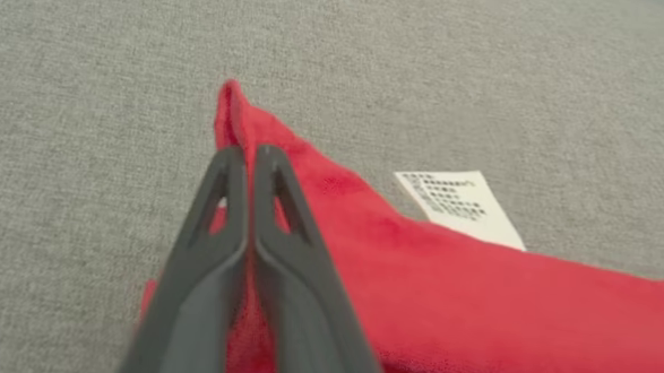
Question: When you look at this picture and think about how far things are from the camera, which would you say is nearer, the white care label at (458, 208) or pixel (506, 79)?
Answer: the white care label at (458, 208)

Question: Of pixel (71, 246) and pixel (171, 24), which one is farther from the camera?
Answer: pixel (171, 24)

Question: How far into the scene is pixel (42, 116), counting from the camera? Report lengths in inches.
Answer: roughly 6.5 inches

Question: Range to pixel (600, 137)? Report lengths in inches.
Answer: roughly 10.3 inches

Question: Are the camera and pixel (595, 112) separated by more than 5 inches?
Answer: yes

Question: camera to pixel (508, 155) distance pls
Report lengths in inches.
Answer: roughly 9.1 inches

